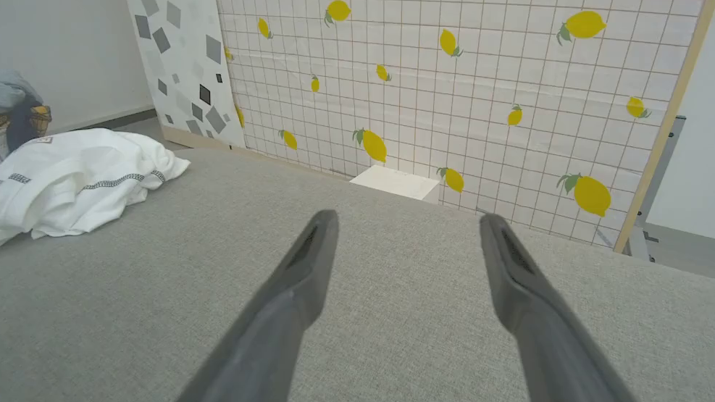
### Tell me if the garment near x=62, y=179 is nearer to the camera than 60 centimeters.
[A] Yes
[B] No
A

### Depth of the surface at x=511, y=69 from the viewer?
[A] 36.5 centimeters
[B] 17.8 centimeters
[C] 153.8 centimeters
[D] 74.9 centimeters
D

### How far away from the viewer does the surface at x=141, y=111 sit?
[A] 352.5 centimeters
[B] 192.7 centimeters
B

